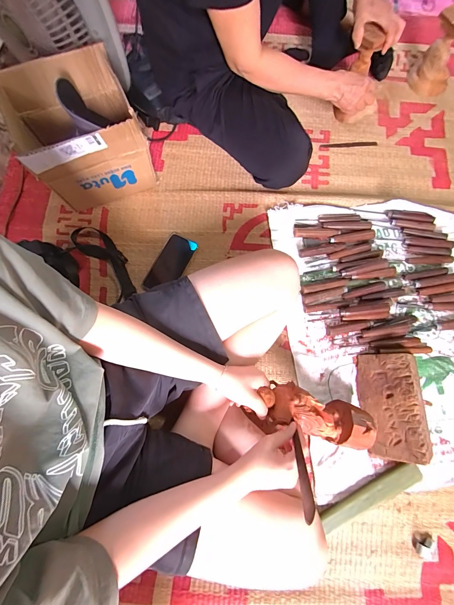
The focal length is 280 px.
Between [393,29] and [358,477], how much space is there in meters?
0.993

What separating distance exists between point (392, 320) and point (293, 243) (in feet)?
0.968

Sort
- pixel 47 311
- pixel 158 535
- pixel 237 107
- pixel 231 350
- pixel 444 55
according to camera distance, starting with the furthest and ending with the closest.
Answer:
pixel 444 55 > pixel 237 107 > pixel 231 350 > pixel 158 535 > pixel 47 311

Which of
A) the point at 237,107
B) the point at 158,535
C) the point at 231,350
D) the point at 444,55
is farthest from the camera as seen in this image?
the point at 444,55

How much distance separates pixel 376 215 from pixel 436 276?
0.674 ft

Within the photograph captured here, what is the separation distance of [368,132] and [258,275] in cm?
64.5

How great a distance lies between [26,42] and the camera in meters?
0.612

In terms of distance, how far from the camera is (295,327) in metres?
0.641

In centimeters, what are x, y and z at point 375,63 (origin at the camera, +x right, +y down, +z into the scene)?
(41.6, -66.8, 77.3)

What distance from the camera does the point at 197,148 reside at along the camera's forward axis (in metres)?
0.769

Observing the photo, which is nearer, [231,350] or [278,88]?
[231,350]

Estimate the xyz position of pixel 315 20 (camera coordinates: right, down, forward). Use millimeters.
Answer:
(269, -855, 837)

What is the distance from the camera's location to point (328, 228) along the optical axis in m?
0.707

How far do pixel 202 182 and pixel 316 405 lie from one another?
60.8cm

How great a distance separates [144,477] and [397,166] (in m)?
0.943

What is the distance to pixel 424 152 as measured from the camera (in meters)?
0.791

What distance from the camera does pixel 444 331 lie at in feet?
2.105

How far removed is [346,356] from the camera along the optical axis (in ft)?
2.053

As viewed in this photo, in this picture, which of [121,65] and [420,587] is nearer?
[420,587]

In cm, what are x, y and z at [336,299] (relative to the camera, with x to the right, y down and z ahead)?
(26.1, -0.7, 65.8)

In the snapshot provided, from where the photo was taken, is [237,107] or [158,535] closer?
[158,535]

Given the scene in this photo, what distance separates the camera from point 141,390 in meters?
0.411

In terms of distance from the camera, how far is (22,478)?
247 mm
